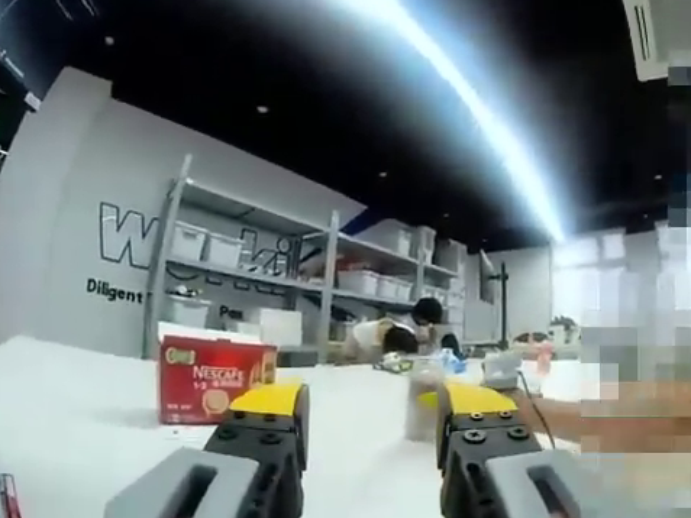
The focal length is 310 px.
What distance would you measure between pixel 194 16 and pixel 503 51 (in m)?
2.09

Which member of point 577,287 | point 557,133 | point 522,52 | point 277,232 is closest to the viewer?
point 522,52

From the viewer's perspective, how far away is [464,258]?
5.01m

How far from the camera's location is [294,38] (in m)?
1.64

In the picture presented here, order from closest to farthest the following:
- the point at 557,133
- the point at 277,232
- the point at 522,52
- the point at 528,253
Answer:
the point at 522,52 < the point at 557,133 < the point at 277,232 < the point at 528,253

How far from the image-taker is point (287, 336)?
2528 millimetres

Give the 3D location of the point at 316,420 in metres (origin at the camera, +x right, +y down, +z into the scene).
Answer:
(-0.072, 0.357, 0.610)

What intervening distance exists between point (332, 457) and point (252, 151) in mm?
3074

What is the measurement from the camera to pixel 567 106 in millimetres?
1770

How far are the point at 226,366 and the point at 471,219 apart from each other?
4383 millimetres

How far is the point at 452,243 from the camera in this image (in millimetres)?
4921

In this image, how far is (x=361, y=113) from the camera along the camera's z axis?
7.838 feet

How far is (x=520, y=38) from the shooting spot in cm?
132.2

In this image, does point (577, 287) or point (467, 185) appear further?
point (577, 287)

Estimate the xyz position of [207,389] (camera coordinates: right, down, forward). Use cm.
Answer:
(-25.6, 23.9, 48.3)

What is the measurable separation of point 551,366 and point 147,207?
306.6cm

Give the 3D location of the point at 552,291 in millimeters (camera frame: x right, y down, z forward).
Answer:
(3661, 636, 4528)

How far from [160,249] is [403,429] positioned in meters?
2.42

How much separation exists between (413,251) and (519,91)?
2489mm

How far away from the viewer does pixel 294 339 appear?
8.445 feet

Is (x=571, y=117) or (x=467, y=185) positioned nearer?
(x=571, y=117)

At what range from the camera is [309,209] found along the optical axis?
348.4 cm

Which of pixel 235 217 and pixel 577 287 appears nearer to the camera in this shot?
pixel 235 217
